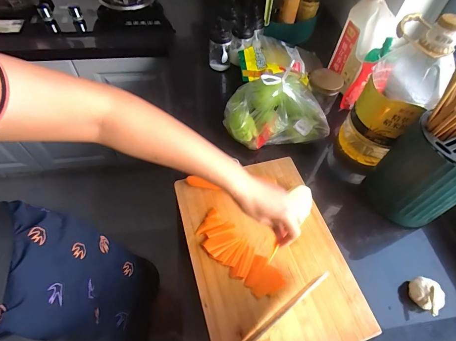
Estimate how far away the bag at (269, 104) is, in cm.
65.7
